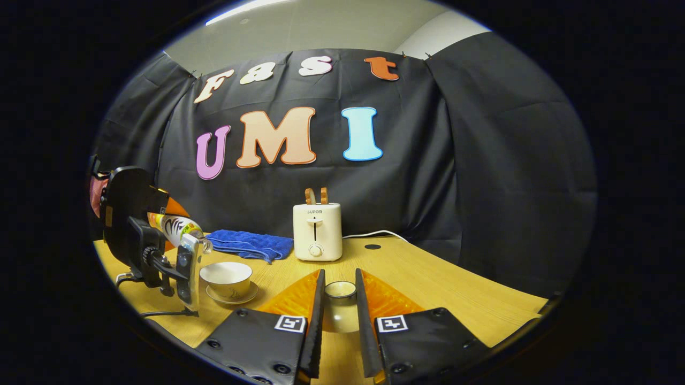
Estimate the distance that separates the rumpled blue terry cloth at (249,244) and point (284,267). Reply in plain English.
Best guess: 0.168 m.
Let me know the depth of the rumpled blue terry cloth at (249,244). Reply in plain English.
0.465 m or so.
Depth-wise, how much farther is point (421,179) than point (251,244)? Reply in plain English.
That's about 0.211 m.
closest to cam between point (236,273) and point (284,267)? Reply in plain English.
Point (236,273), it seems.
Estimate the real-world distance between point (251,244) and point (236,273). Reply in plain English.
Straight line: 0.262 m.
